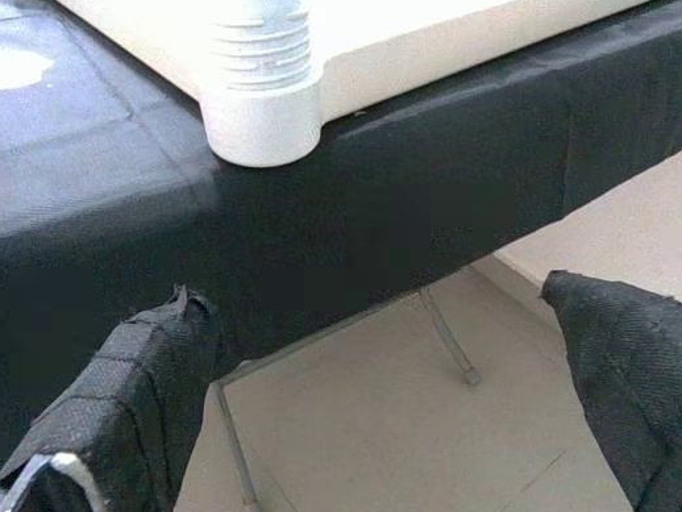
Q1. Which of these two is further from the camera: the spot at x=96, y=390, the spot at x=50, y=130?
A1. spot at x=50, y=130

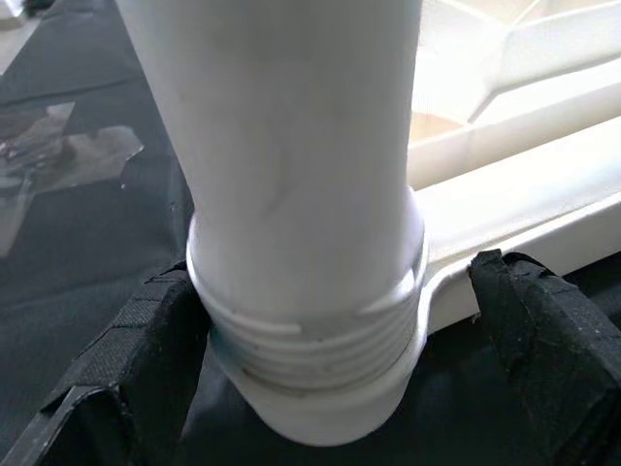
Q2. Which of these two is further from the camera: the spot at x=290, y=402, the spot at x=38, y=371?
A2. spot at x=38, y=371

